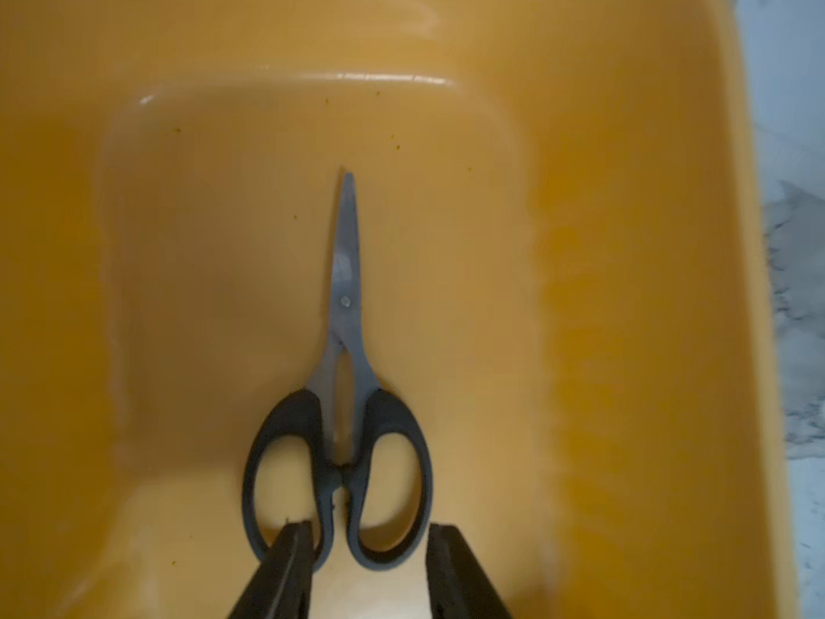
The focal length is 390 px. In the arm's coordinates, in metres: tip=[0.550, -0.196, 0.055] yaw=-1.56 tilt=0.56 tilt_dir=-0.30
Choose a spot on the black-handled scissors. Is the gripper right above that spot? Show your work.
Black-handled scissors: pixel (302, 417)
Going straight down, the gripper lands at: (348, 492)
Error right in the picture ≈ -0.015 m
Error up in the picture ≈ 0.023 m
Picture right, in the arm's axes = (cos(yaw), sin(yaw)) = (cos(-1.56), sin(-1.56)) = (0.011, -1.000)
Picture up, in the arm's axes = (-sin(yaw), cos(yaw)) = (1.000, 0.011)
Move = error right × picture right + error up × picture up = -0.015 × (0.011, -1.000) + 0.023 × (1.000, 0.011) = (0.023, 0.015) m
Goal = tip + move = (0.550, -0.196) + (0.023, 0.015) = (0.573, -0.181) m
Distance to move = √(0.023² + 0.015²) = 0.027 m
Lined up (within 0.02 m)? 0.027 ≥ 0.02, so no
